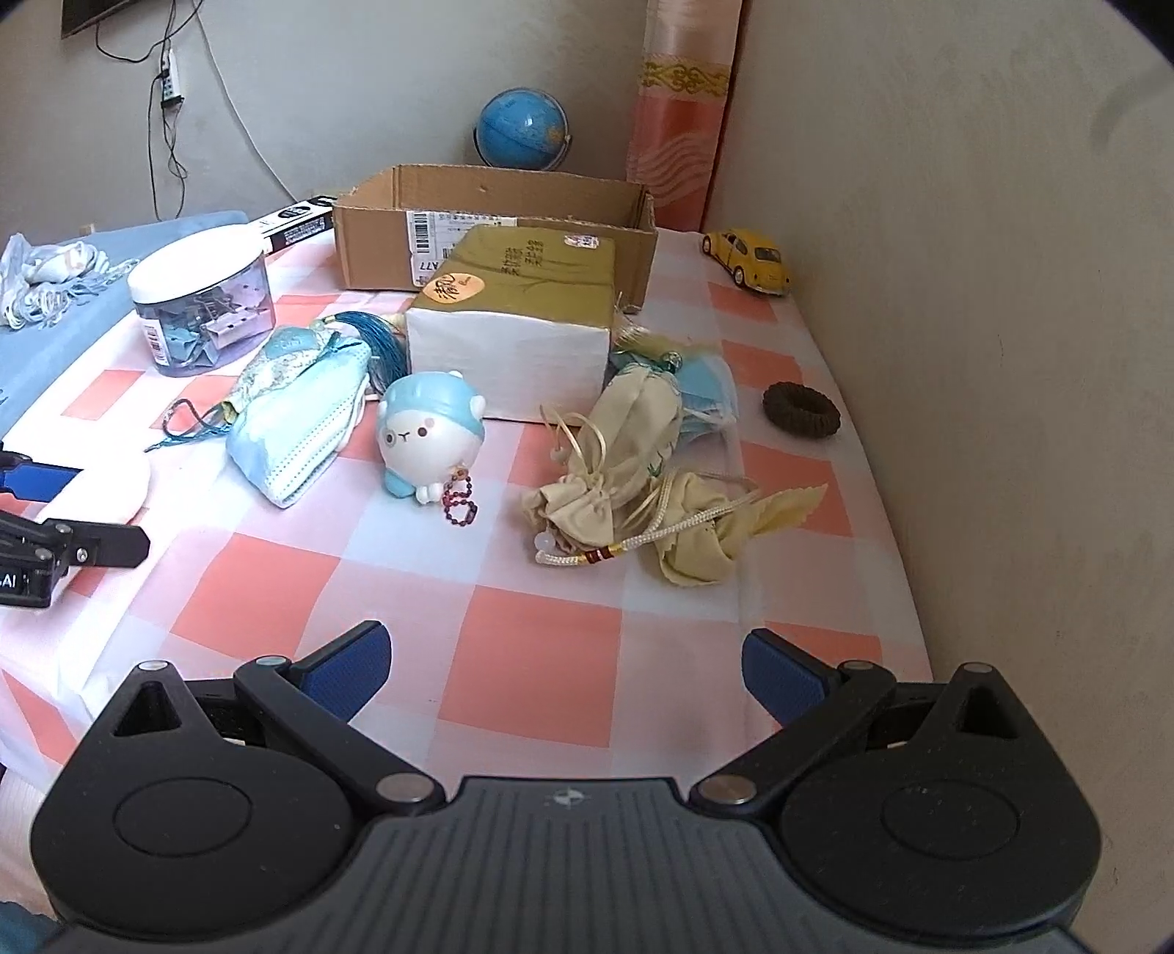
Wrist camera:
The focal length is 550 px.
where is the blue-and-white plush toy at pixel (430, 415) relative to the yellow toy car at pixel (756, 266) in camera left/right, up/down, forward/back terms?
1: right: 8.4 inches / up: 6.6 inches / back: 8.4 inches 2: left: 8.4 inches / up: 6.6 inches / back: 8.4 inches 3: right: 8.4 inches / down: 6.6 inches / back: 8.4 inches 4: left: 8.4 inches / down: 6.6 inches / back: 8.4 inches
4
Look at the cardboard box at pixel (397, 227). Is the blue-and-white plush toy closer to the camera than that, or farther?
1: farther 2: closer
2
With the blue-and-white plush toy as the fixed target, is the cardboard box at pixel (397, 227) moved down or up in the image?
1: up 2: down
2
Going by the photo, to move the cardboard box at pixel (397, 227) to where the yellow toy car is, would you go right or left?
1: left 2: right
2
is the blue-and-white plush toy less than 0.8 inches across
1: No 2: Yes
1
